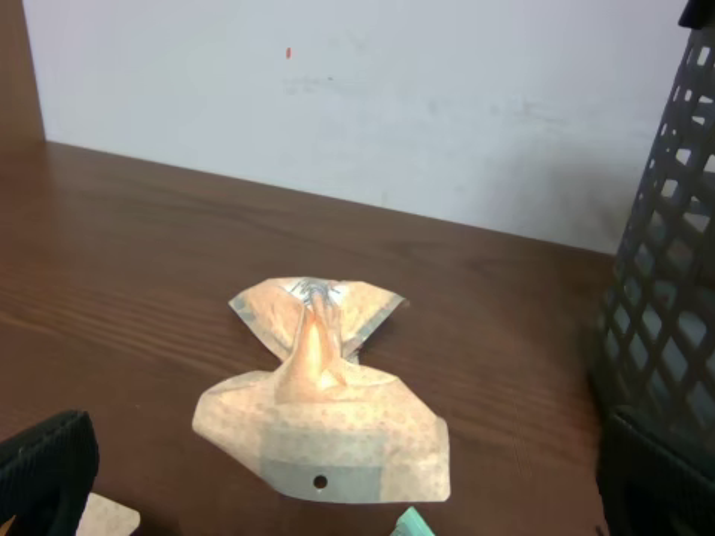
depth to pixel <657, 447> (inches): 2.9
camera range to pixel <303, 40> (inches): 21.4
estimated depth of pixel <191, 377> (inches): 12.9
depth difference (pixel <306, 115> farther than pixel <519, 445>) (inches): 10.3
Euclidean pixel <216, 304>–pixel <303, 40> (inches): 12.9
distance camera to pixel <443, 383> (inches): 14.3
pixel <216, 304> camera distance (inches): 15.7
